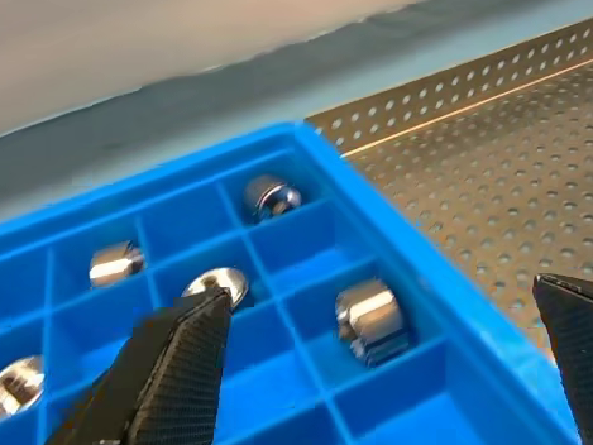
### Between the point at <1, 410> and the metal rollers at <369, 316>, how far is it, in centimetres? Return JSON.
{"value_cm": 16.5}

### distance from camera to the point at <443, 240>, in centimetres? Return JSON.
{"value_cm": 26.8}

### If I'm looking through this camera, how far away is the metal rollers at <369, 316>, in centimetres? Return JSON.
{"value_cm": 20.8}

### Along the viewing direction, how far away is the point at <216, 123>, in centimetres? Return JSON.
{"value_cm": 46.4}

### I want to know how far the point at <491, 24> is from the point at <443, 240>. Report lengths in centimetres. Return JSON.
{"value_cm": 34.3}

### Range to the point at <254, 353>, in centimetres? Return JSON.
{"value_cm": 23.3}

